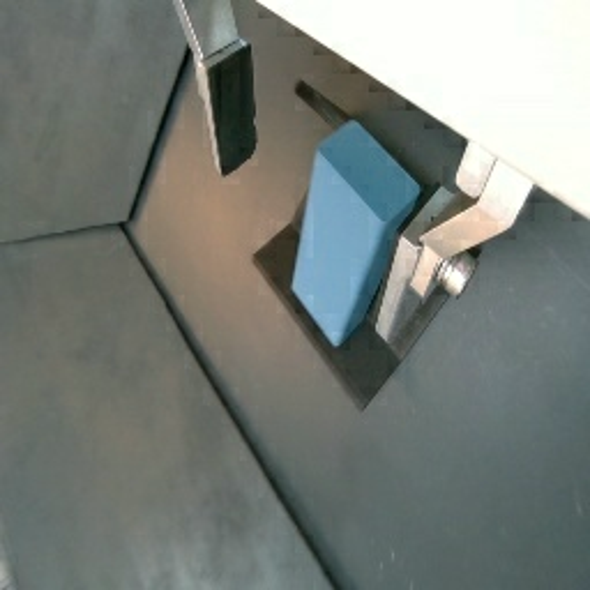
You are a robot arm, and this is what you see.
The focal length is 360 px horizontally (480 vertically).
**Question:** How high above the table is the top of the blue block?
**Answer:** 3.6 in

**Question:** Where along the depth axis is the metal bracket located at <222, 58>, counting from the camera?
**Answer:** 5.4 in

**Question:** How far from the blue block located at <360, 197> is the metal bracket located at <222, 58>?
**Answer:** 3.1 in

